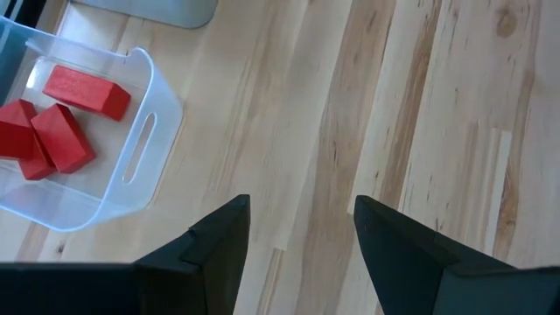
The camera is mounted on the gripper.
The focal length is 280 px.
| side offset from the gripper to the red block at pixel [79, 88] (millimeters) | left: 195 |
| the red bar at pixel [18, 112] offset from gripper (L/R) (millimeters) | left: 260 |
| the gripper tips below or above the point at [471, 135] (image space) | below |
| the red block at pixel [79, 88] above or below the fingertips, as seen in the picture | above |
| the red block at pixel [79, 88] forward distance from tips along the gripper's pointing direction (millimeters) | 165 |
